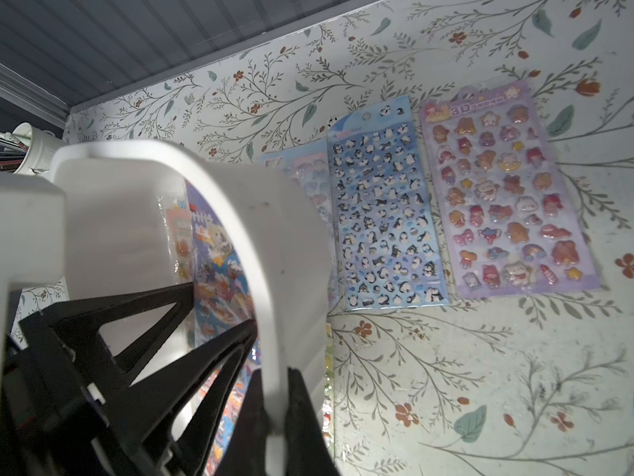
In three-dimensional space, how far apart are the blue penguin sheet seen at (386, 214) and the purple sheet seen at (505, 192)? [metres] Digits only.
0.106

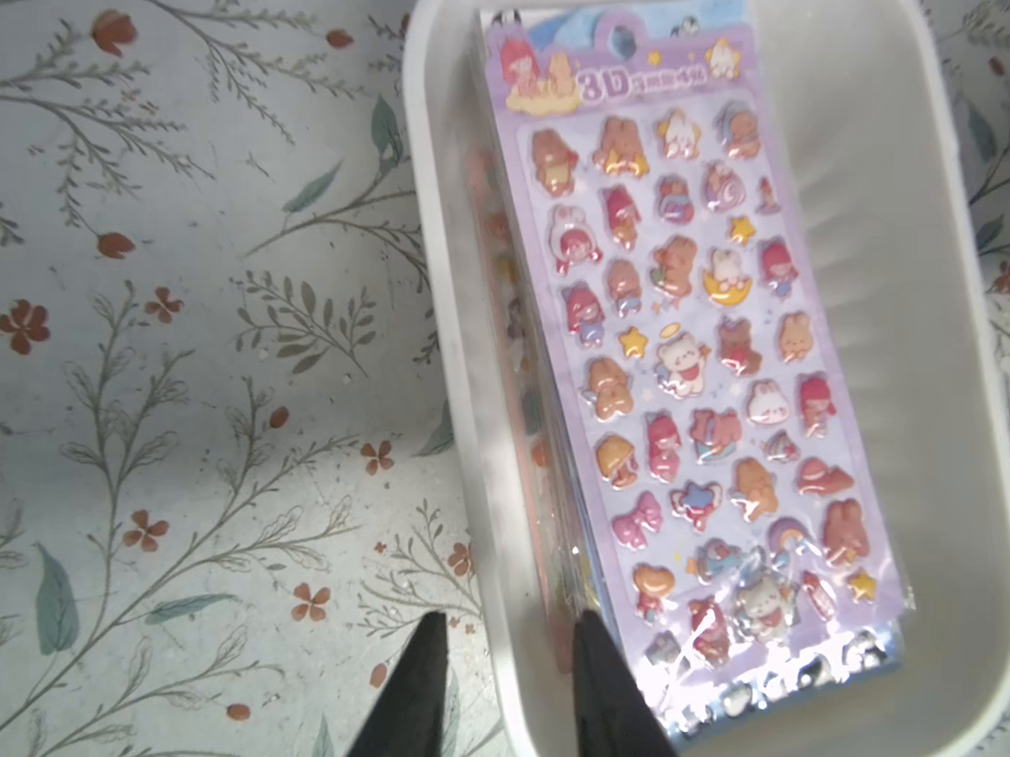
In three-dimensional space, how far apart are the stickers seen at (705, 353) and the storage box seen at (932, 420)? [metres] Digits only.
0.081

